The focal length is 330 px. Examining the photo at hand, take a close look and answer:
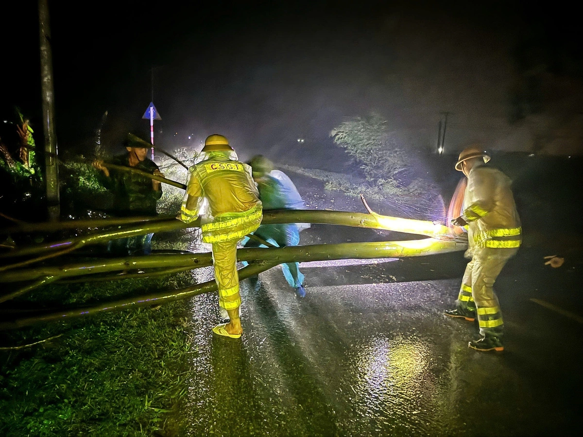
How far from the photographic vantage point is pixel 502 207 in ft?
10.8

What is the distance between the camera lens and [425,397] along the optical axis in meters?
2.69

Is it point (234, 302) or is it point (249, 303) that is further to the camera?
point (249, 303)

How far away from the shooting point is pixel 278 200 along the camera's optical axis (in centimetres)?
448

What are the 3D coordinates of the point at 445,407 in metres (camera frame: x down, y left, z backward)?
(1.48, -1.21, -2.60)

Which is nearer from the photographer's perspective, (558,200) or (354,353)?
(354,353)

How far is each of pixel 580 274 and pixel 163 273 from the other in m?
6.64

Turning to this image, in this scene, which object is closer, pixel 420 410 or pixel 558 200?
pixel 420 410

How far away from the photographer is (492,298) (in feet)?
10.9

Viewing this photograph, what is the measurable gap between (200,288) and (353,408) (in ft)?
6.99

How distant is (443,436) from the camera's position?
232cm

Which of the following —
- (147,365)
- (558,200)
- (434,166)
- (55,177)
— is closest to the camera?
(147,365)

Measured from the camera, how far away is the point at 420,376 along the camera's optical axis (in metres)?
2.95

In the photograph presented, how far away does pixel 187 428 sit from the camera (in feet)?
7.72

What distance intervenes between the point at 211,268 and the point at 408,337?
3.40 meters

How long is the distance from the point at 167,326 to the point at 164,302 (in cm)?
26

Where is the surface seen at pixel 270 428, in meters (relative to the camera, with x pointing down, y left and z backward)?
(1.49, 0.15, -2.35)

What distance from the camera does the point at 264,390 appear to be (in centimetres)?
274

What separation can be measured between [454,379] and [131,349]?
298 cm

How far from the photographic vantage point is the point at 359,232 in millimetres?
8164

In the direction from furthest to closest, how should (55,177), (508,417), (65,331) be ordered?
(55,177)
(65,331)
(508,417)

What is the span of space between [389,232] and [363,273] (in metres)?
2.71

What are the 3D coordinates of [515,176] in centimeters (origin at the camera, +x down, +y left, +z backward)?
(-190, -1026, -1520)
